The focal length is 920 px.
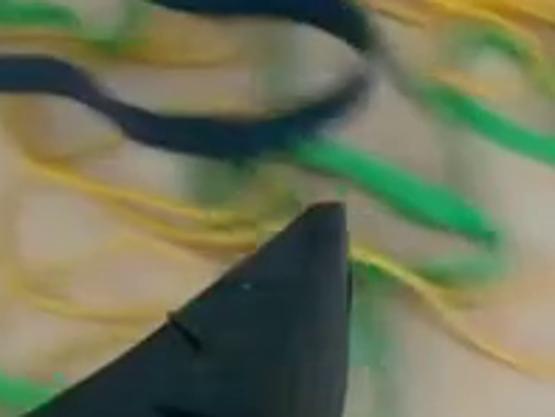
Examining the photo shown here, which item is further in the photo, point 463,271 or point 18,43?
point 18,43

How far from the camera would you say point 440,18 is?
0.240 m

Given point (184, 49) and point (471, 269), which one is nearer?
point (471, 269)

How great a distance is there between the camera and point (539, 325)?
0.212 metres

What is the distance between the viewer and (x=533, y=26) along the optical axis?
237 millimetres

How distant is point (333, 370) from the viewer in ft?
0.299

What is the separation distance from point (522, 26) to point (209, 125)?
8.7 cm

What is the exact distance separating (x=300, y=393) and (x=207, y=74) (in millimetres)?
169

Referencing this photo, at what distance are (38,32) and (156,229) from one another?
63 millimetres

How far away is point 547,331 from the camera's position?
21.1cm

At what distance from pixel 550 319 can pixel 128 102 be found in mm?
116

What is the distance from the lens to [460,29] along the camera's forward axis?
0.782 ft

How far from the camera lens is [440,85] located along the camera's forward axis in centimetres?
23.3

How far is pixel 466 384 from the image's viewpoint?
8.21 inches

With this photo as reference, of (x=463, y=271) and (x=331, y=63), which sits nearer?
(x=463, y=271)

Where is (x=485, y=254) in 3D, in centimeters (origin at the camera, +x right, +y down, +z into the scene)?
(5.0, 1.1, 21.8)

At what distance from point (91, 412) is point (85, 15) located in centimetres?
19.6

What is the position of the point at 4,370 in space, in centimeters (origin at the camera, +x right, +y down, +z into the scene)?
(-5.8, 3.4, 21.6)

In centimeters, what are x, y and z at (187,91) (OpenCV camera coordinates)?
(-2.2, -3.0, 23.7)

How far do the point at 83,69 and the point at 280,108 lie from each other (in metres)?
0.051

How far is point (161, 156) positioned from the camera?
0.232 metres
